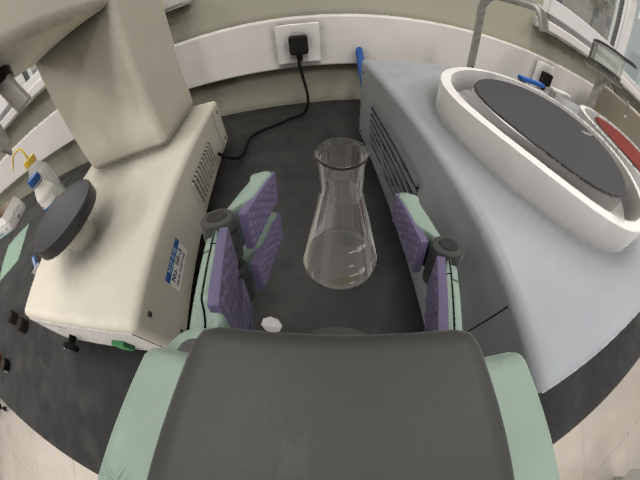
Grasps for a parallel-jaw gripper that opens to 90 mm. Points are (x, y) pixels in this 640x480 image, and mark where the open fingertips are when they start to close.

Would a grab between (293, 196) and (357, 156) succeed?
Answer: Yes

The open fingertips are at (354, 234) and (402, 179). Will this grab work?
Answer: No

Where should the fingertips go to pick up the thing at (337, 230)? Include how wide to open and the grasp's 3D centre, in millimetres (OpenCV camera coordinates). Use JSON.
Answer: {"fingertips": [[302, 195], [380, 196]], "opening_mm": 59, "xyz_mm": [16, -33, 184]}

